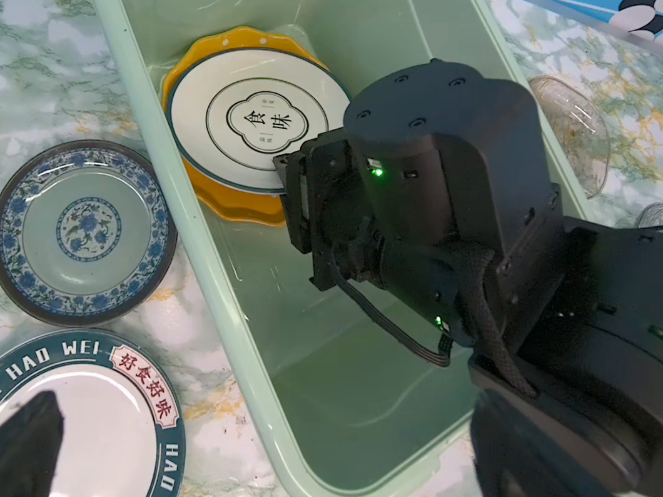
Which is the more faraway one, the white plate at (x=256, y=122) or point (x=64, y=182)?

white plate at (x=256, y=122)

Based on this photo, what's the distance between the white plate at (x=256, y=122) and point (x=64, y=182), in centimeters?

18.8

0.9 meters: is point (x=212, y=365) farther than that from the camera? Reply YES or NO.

NO.

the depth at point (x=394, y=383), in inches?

12.6

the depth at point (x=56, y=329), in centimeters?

33.6

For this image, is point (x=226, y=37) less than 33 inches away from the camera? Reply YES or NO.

YES.

